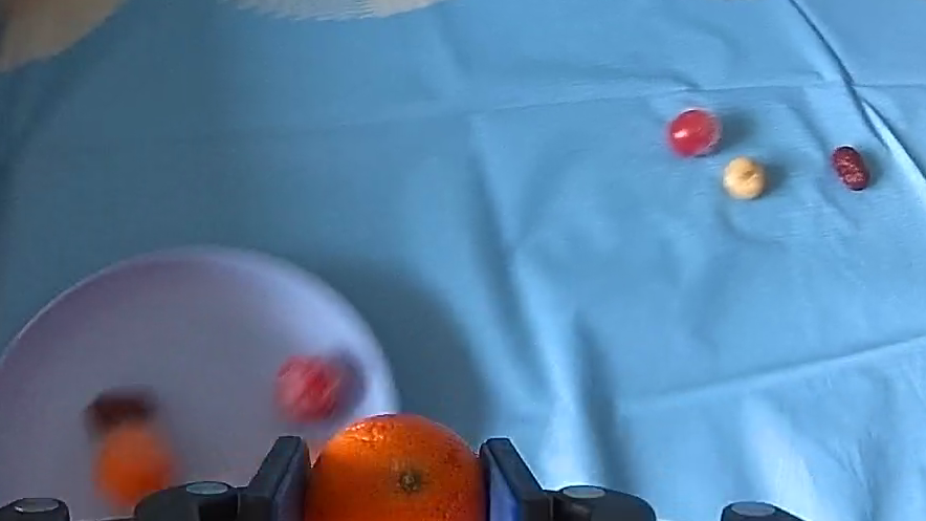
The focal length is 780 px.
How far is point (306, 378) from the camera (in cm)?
35.4
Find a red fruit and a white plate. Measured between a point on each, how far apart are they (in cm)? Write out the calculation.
Red fruit: pixel (312, 385), depth ≈ 35.3 cm
White plate: pixel (171, 322), depth ≈ 38.5 cm
Difference across the image ≈ 8.1 cm
Depth difference = 38.5 - 35.3 = 3.2 cm
Distance = √(difference across the image² + depth difference²) = √(8.1² + 3.2²) = 8.7 cm
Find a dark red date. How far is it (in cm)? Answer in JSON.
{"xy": [849, 168], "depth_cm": 46.1}
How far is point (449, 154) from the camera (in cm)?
47.7
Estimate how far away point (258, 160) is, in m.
0.471
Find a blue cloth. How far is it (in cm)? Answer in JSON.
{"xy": [527, 248], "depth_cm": 43.4}
